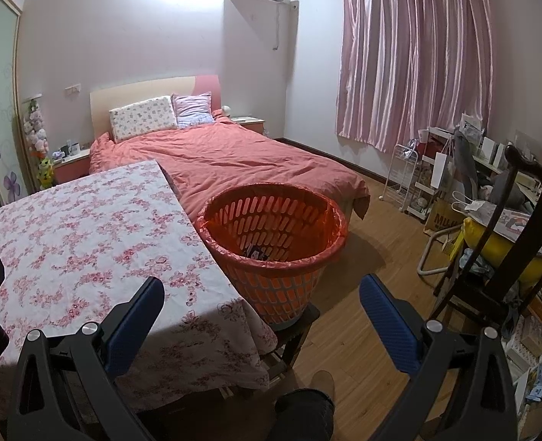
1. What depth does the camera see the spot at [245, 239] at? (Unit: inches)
The spot at [245, 239] lies at roughly 22.5 inches from the camera.
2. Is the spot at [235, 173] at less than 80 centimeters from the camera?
No.
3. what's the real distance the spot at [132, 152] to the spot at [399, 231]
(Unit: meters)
The actual distance between the spot at [132, 152] and the spot at [399, 231] is close to 2.130 meters.
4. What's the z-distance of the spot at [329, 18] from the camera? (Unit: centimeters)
The z-distance from the camera to the spot at [329, 18] is 204.5 centimeters.
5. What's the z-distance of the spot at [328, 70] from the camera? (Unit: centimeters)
The spot at [328, 70] sits 240.6 centimeters from the camera.
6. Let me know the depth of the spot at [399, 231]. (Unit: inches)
The depth of the spot at [399, 231] is 64.6 inches.
